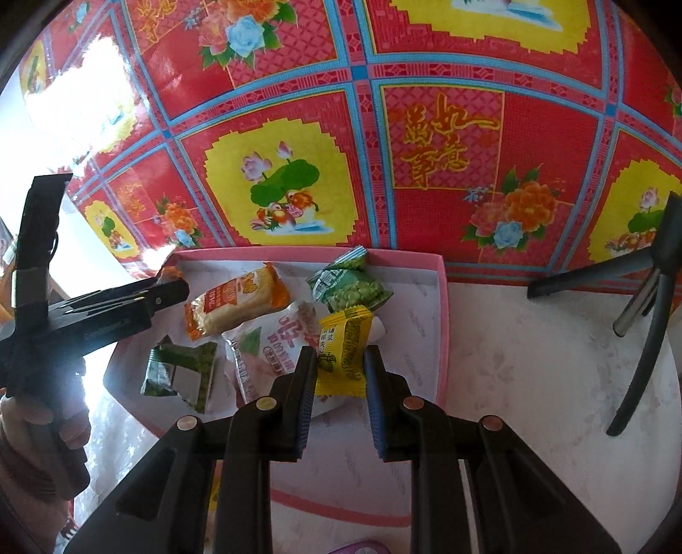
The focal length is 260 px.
What's the distance from my viewpoint to the spot at [274, 119] in centimeters? Return JSON.
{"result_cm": 12.9}
Estimate the distance from the camera to the spot at [445, 433]. Answer in centimeters. Return JSON.
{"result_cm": 6.2}
For the spot at [452, 254] and the spot at [453, 170], whose distance to the camera is larger? Return JSON.
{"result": "spot at [452, 254]"}
From this vantage point, how far off is the spot at [148, 222] in centimeters? Return JSON.
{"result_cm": 22.7}
